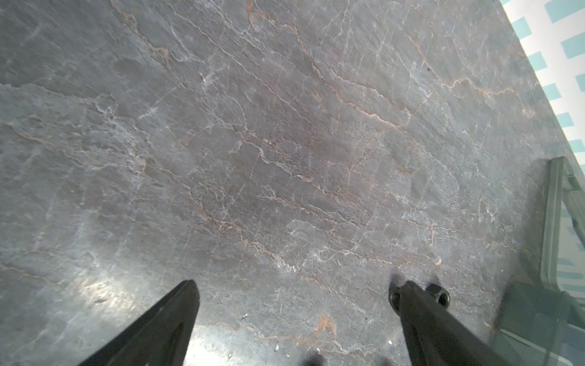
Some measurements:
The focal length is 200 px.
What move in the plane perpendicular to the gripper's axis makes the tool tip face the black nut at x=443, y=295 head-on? Right by 14.9 cm / down by 10.3 cm.
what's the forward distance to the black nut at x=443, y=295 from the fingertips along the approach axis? 7.0 cm.
